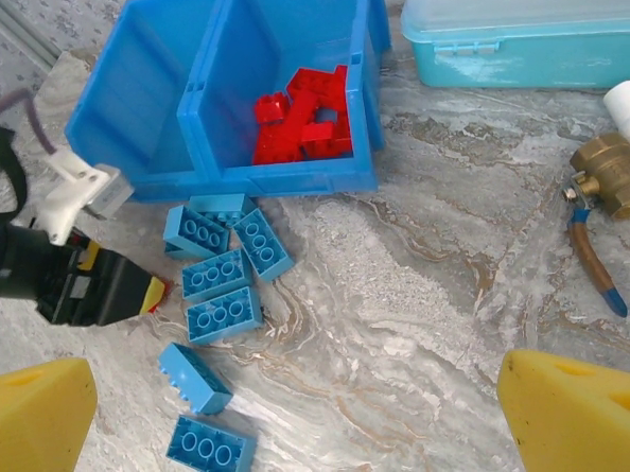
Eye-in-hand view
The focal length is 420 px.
For someone behind the camera facing the same way, is the brass fitting on their left-hand side?
[a] yes [b] no
[b]
If a scanner swept across the photo starting from its right edge, which would it reach first, the light blue bricks or the brass fitting?
[a] the brass fitting [b] the light blue bricks
[a]
Sweeping right in the camera image, does the gripper travel toward or away from the light blue bricks?
[a] toward [b] away from
[b]
